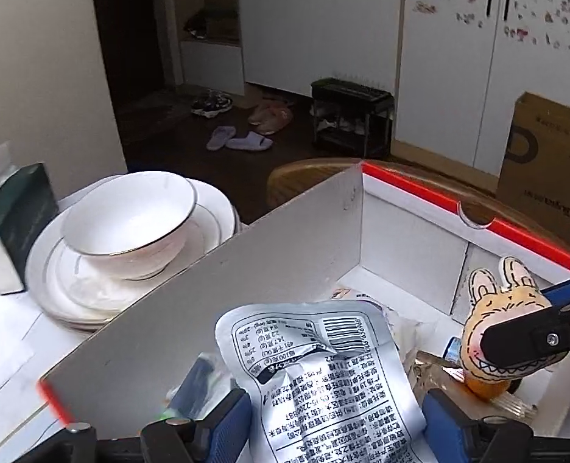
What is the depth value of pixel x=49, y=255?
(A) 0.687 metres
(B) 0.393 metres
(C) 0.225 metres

(B)

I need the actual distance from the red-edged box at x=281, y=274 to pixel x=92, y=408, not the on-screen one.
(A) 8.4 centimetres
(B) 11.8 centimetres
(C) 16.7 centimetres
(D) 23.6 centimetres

(C)

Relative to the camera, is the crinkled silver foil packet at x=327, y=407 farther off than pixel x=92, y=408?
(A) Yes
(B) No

(B)

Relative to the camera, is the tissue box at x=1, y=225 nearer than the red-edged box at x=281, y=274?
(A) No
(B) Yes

(A)

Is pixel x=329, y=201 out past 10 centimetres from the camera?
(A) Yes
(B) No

(A)

